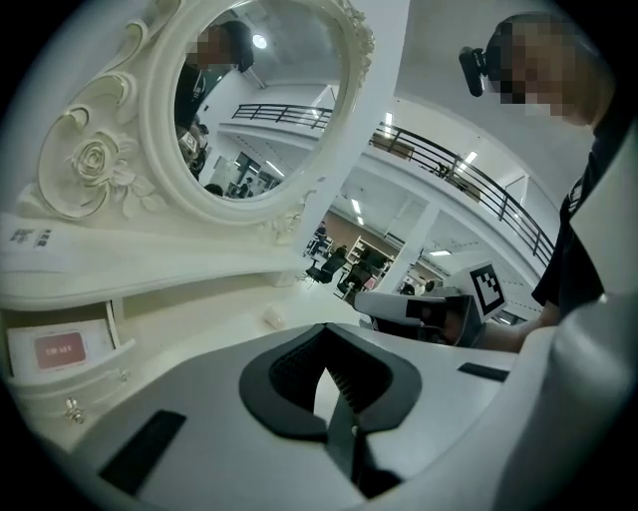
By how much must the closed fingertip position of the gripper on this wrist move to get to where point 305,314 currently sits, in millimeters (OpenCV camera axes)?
(-55, 132, 314)

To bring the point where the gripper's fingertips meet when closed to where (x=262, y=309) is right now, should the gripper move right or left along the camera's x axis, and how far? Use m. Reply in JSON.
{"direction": "left", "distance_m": 0.152}

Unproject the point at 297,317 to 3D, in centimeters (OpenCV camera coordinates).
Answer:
(-6.5, 17.9, 38.8)

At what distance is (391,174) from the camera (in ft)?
7.788

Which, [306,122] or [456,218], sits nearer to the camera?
[456,218]

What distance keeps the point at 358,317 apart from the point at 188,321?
57.1cm

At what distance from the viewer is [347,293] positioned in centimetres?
321.0

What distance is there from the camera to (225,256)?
0.285 meters

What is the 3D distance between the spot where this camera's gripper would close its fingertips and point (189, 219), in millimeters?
306

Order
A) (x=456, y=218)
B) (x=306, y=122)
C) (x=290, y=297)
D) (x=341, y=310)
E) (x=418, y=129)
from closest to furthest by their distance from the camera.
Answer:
(x=290, y=297) → (x=341, y=310) → (x=456, y=218) → (x=418, y=129) → (x=306, y=122)

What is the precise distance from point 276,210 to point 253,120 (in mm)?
4877

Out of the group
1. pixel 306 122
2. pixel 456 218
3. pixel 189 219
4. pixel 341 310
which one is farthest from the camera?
pixel 306 122

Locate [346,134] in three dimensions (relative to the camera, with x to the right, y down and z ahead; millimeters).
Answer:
(93, -441, 473)

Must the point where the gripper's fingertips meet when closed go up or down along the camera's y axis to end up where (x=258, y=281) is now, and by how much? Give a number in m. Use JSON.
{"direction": "down", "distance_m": 0.040}

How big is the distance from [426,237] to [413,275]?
802 mm

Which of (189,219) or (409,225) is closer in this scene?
(189,219)

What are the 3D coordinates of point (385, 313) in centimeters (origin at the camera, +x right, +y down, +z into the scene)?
(6.9, 6.6, 14.8)

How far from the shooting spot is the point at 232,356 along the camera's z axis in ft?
0.196

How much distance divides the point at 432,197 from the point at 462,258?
89.37 inches

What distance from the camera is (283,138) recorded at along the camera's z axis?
10.841 feet

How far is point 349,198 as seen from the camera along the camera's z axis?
13.131ft

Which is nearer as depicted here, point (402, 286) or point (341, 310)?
point (341, 310)

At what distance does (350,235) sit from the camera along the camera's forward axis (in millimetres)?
4331

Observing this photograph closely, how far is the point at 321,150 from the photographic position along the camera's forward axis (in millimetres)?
471

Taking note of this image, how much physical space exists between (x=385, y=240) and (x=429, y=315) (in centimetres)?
430.9

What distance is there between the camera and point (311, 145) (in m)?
3.088

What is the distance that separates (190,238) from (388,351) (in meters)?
0.357
